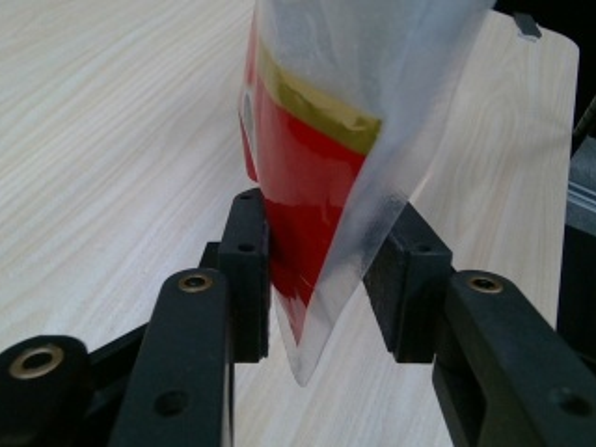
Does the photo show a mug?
no

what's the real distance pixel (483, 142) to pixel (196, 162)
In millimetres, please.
218 millimeters

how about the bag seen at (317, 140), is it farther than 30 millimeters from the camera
yes

